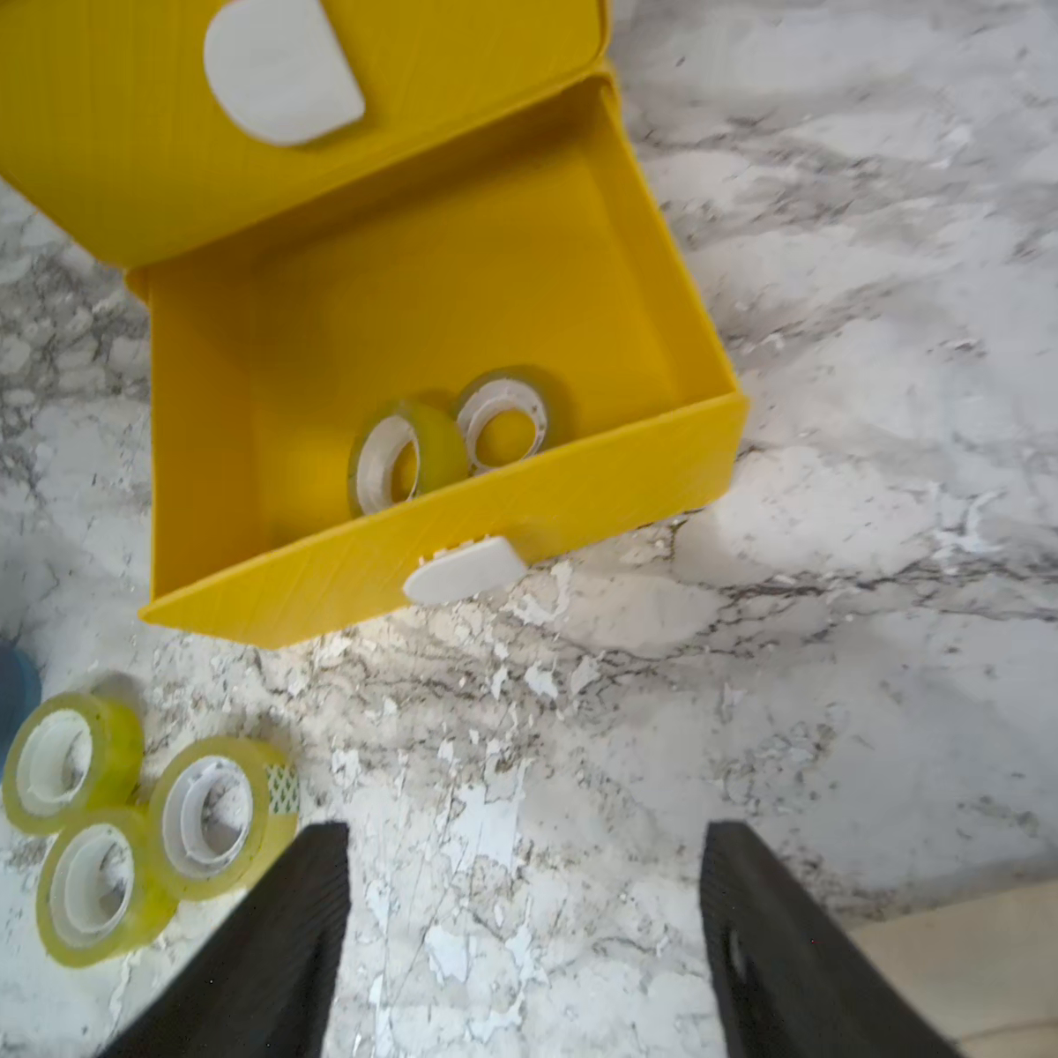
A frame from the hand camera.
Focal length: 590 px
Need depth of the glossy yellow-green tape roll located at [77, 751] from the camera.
24.3 centimetres.
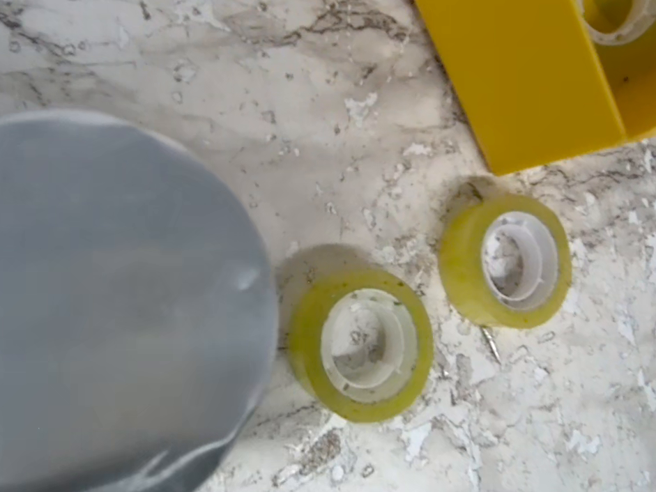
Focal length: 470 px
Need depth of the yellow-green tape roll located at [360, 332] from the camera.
17.6 centimetres.
